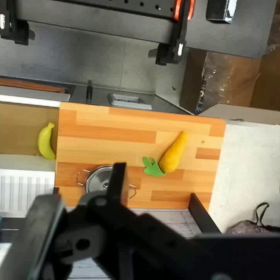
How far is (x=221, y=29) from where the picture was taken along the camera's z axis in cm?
54.5

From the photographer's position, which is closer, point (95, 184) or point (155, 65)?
point (95, 184)

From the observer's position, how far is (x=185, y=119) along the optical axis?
0.660m

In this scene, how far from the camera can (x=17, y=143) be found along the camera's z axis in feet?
2.347

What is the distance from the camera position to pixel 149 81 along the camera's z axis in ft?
3.864

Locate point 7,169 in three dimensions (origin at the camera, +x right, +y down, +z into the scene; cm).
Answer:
(-28.8, 6.5, 64.2)

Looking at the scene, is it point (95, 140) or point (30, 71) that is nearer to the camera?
point (95, 140)

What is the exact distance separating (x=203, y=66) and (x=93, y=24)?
45.2cm

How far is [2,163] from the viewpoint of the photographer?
669 mm

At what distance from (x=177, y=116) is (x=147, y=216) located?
1.872ft

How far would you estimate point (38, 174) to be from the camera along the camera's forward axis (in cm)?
65.2

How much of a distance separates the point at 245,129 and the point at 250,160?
0.531ft

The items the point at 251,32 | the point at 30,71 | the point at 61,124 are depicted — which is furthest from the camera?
the point at 30,71

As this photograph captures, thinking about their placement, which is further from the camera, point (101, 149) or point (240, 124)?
point (240, 124)

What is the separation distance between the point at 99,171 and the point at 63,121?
0.133 metres

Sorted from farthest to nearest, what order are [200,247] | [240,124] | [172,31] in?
[240,124] → [172,31] → [200,247]

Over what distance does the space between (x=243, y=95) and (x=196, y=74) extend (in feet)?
1.044

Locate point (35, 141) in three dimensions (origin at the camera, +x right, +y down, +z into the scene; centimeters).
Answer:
(-25.5, 0.3, 71.9)

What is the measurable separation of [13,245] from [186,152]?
610 mm

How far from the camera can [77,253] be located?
11.5cm

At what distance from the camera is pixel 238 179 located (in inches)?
53.40

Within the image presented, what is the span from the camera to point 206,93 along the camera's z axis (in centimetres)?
117.6

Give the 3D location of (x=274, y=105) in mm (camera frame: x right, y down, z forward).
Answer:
(533, -137, 1099)
